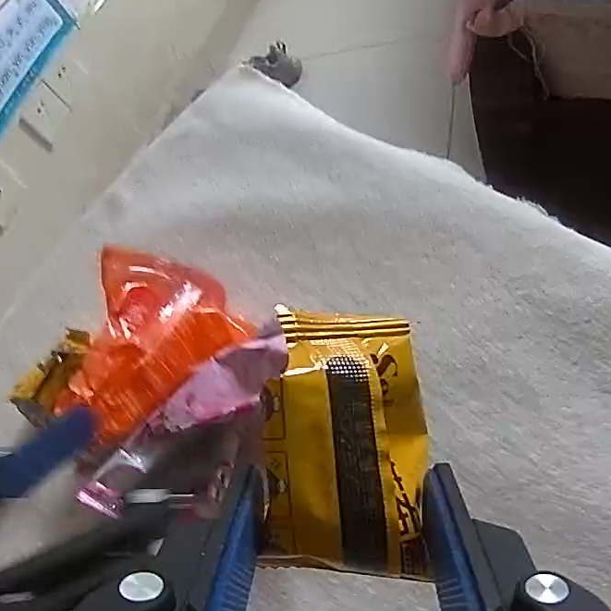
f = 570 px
Operator: How big is the yellow snack packet at (347, 421) along its longest side? Round it.
Robot: ~2 inches
Operator: narrower than 3 inches, the yellow snack packet at (347, 421)? True or false?
Robot: True
Operator: what is distance of the yellow snack packet at (347, 421) to the camera
Round it.
Robot: ~5 inches
